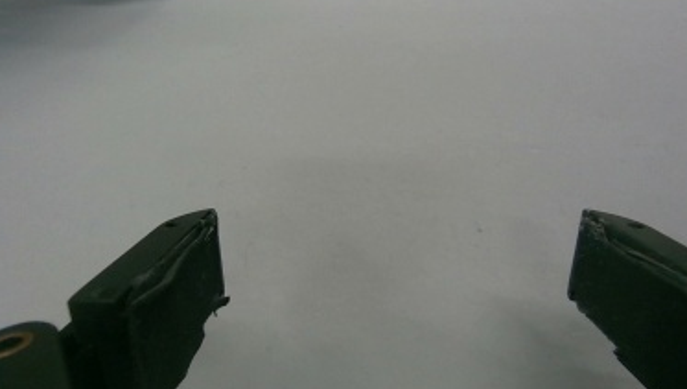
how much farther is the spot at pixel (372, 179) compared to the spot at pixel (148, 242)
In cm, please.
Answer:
7.3 cm.
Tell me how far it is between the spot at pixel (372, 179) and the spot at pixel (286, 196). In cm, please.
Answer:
3.3 cm.
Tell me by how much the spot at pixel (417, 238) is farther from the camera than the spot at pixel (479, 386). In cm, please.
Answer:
2.9 cm.
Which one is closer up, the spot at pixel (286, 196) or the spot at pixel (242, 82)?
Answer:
The spot at pixel (286, 196).
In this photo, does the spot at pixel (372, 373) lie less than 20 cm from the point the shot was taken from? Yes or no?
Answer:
Yes.
